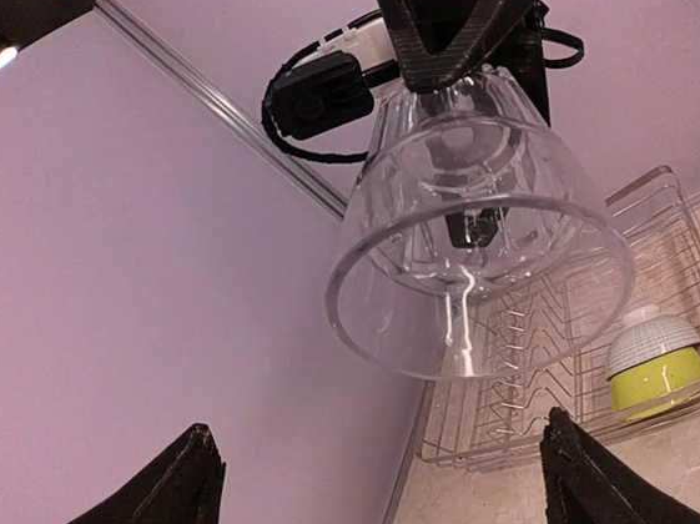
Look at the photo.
Along the direction of approach, how far does the white bowl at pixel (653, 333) lie ahead of the tips? A rough figure will do.
Answer: Still 21 cm.
gripper to the white bowl: go left or go right?
Answer: Right, judging by the image.
